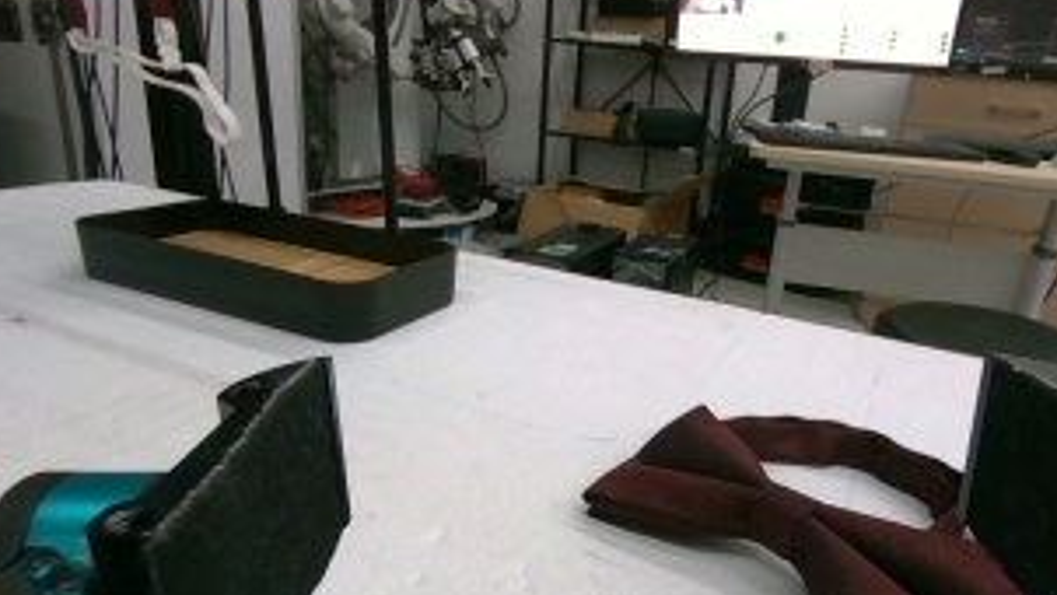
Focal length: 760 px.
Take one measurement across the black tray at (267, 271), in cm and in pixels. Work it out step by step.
True size ≈ 20.5 cm
Edges: (79, 242), (450, 297)
Size in the image = √((450 − 79)² + (297 − 242)²) = 375 px
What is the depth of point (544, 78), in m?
3.093
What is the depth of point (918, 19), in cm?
155.8
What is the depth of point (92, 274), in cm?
41.5
